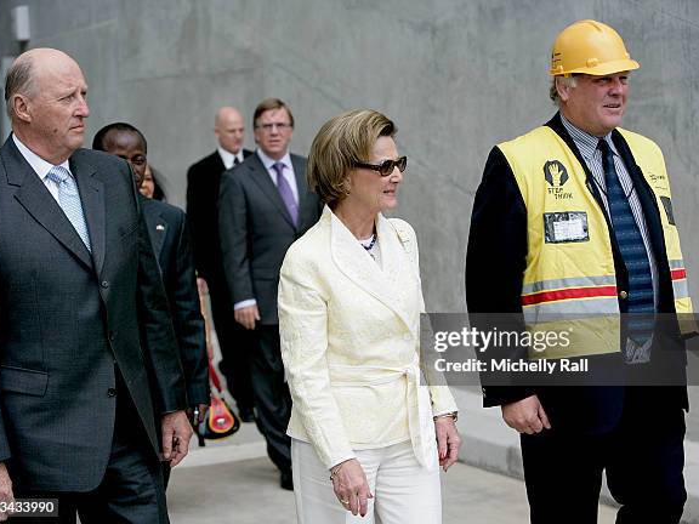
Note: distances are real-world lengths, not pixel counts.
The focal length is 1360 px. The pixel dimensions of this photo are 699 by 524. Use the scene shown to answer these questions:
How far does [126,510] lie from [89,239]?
31.4 inches

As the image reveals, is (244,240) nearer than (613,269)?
No

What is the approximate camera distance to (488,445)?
23.7 feet

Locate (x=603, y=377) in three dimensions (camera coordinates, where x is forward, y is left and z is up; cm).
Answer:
(420, -79, -36)

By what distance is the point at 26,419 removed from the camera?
377 cm

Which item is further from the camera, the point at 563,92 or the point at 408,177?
the point at 408,177

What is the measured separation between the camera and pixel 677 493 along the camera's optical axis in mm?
4224

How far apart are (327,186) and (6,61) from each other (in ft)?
31.8

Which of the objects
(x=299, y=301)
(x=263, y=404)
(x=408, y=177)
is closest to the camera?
(x=299, y=301)

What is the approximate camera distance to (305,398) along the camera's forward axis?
3709mm

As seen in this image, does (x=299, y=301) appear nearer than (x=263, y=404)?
Yes

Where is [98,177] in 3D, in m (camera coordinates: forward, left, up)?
(4.01, 0.74, 0.25)

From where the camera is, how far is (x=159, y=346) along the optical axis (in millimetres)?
4127

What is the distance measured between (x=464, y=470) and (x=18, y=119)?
4079 millimetres

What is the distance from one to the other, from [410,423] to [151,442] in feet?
2.56

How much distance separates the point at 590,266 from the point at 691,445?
9.38ft

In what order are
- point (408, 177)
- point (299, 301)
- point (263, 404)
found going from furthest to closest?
point (408, 177) → point (263, 404) → point (299, 301)

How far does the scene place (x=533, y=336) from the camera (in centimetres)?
424

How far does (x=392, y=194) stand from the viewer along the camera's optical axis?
12.8ft

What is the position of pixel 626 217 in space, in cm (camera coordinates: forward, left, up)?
(424, -87, 14)

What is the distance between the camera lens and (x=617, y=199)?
4259 millimetres

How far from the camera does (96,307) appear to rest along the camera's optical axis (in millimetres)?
3834

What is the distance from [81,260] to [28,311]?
204 millimetres
